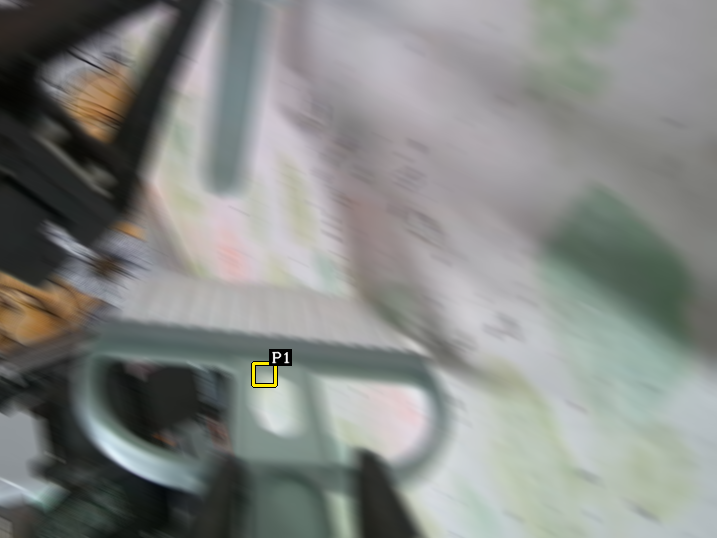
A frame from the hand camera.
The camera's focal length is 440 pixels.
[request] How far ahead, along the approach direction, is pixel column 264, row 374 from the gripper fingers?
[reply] 0.030 meters
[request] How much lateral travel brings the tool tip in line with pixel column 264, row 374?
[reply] 0.007 meters left
